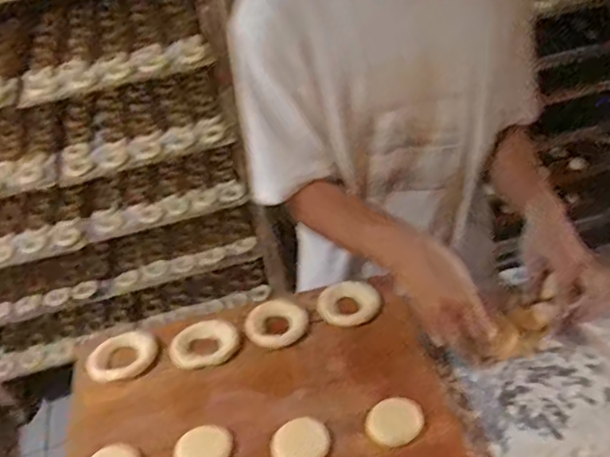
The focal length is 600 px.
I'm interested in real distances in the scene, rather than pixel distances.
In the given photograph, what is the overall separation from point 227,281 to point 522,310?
1.276 m

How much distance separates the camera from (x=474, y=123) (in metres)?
0.889

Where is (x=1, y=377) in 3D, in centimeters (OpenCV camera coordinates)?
(-87.9, 44.1, 176.7)

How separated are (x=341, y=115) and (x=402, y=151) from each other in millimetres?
108

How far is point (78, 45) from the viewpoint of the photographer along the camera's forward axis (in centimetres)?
163.8

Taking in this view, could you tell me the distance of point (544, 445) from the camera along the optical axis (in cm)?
63.2

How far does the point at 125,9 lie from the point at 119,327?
36.95 inches

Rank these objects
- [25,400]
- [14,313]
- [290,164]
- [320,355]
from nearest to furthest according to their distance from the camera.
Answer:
[320,355] → [290,164] → [14,313] → [25,400]

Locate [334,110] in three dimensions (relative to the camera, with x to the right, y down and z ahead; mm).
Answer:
(41, -152, 810)

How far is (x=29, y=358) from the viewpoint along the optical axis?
1.851m

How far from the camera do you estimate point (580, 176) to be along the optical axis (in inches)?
51.61

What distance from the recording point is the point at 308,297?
2.631ft

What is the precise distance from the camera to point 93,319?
1.954m

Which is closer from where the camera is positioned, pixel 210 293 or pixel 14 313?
pixel 14 313

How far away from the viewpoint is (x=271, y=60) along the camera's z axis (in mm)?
773

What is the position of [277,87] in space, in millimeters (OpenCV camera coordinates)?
(-32, -174, 788)

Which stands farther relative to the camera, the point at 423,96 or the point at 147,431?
the point at 423,96

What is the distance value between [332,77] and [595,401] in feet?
1.682

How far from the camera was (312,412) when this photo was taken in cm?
69.3

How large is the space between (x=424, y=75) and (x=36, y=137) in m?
1.202

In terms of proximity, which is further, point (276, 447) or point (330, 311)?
point (330, 311)

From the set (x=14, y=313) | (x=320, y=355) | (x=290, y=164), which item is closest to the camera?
(x=320, y=355)

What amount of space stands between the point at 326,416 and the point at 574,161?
3.071 ft
